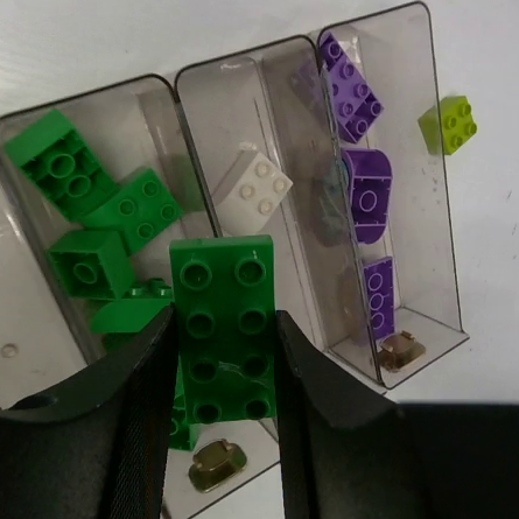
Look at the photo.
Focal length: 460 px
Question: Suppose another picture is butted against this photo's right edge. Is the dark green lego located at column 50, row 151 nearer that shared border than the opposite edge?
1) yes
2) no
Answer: 2

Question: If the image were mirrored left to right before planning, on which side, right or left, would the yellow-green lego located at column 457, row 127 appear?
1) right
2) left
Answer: 2

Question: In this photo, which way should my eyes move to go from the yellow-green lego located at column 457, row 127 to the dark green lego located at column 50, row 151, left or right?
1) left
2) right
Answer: 1

